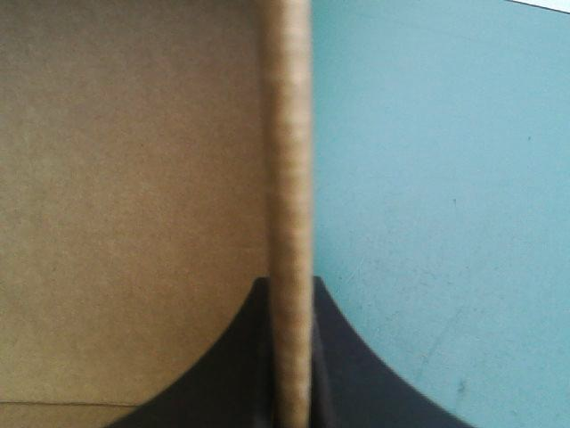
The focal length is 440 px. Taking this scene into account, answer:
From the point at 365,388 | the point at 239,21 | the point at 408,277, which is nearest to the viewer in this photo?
the point at 365,388

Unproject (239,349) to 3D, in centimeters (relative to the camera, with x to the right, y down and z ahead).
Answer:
(-0.8, 2.9, 8.3)

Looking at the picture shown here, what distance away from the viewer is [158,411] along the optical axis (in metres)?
0.06

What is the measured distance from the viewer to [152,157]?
6.37 inches

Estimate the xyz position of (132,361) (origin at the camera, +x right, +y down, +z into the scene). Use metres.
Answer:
(-0.060, 0.067, 0.176)

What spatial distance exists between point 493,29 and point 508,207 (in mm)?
172

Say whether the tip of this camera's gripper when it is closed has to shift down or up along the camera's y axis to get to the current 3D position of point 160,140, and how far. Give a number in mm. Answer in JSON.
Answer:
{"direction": "up", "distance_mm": 51}

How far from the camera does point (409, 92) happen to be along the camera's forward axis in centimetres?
40.5

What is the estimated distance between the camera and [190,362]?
0.588 feet

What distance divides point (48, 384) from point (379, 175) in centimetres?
28.9

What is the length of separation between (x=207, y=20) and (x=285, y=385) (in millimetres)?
122

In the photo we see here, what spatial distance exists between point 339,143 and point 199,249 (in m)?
0.25

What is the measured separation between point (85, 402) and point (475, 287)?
28.7 cm

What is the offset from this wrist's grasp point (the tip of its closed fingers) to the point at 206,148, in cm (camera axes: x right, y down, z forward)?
(-3.0, -4.9, 4.0)

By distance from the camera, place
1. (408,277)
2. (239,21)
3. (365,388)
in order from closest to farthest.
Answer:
(365,388)
(239,21)
(408,277)

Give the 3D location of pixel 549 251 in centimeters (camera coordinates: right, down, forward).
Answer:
(21.1, 4.6, 35.3)

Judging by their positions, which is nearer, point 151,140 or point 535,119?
point 151,140

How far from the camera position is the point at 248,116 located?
6.27 inches

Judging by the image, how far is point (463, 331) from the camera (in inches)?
13.44

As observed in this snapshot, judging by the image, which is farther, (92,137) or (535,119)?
(535,119)

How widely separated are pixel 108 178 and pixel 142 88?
0.04 m

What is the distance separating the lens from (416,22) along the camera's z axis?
42.5 centimetres

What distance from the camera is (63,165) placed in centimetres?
16.3

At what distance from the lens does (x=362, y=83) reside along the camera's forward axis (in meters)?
0.41

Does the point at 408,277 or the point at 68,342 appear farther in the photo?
the point at 408,277

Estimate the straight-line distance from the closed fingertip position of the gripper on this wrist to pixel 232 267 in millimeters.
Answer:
53

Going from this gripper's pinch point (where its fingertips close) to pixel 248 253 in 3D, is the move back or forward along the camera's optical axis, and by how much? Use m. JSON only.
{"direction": "forward", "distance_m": 0.048}
